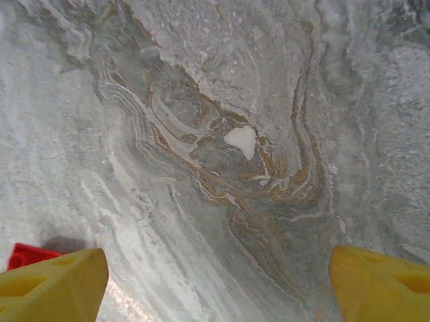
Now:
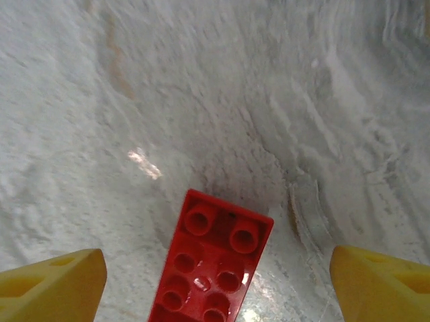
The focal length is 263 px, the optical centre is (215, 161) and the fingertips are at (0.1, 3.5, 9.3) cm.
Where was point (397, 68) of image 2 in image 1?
[145, 160]
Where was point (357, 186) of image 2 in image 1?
[134, 230]
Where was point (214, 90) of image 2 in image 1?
[49, 181]
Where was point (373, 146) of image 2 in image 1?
[139, 204]
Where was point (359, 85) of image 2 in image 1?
[127, 171]
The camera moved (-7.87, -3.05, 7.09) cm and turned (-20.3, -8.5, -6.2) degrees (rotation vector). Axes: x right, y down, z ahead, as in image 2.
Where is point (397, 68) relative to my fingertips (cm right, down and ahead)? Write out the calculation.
Match in image 1: (145, 160)
Lens distortion: small
Corrected for the turn = (145, 160) rotated by (20.3, 8.5, 6.2) degrees = (188, 58)
Parallax in x = 188 - 397 = -209 px
Pixels from centre = 188 - 215 = -27 px
Depth = (focal length * move right - pixels from centre * move ahead) / parallax = (263 * (-7.87) - (-27) * 7.09) / (-209) = (-2069.81 - (-191.43)) / (-209) = -1878.38 / (-209) = 9.0 cm
Right of the camera = (x - centre x) * depth / focal length = (397 - 215) * 9.0 / 263 = 6.2 cm
Down from the camera = (y - centre y) * depth / focal length = (68 - 161) * 9.0 / 263 = -3.2 cm
From the fingertips = (right, down, depth) - fingertips = (6.2, -3.2, 9.0) - (0.1, 3.5, 9.3) = (6.1, -6.7, -0.3) cm
Is that point where the fingertips would close? no
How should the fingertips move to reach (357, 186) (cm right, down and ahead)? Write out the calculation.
Match in image 1: (134, 230)
Lens distortion: small
Corrected for the turn = (134, 230) rotated by (20.3, 8.5, 6.2) degrees = (175, 128)
Parallax in x = 175 - 357 = -182 px
Pixels from centre = 175 - 215 = -40 px
Depth = (focal length * move right - pixels from centre * move ahead) / parallax = (263 * (-7.87) - (-40) * 7.09) / (-182) = (-2069.81 - (-283.6)) / (-182) = -1786.21 / (-182) = 9.8 cm
Right of the camera = (x - centre x) * depth / focal length = (357 - 215) * 9.8 / 263 = 5.3 cm
Down from the camera = (y - centre y) * depth / focal length = (186 - 161) * 9.8 / 263 = 0.9 cm
From the fingertips = (right, down, depth) - fingertips = (5.3, 0.9, 9.8) - (0.1, 3.5, 9.3) = (5.2, -2.6, 0.5) cm
Is that point where the fingertips would close? no
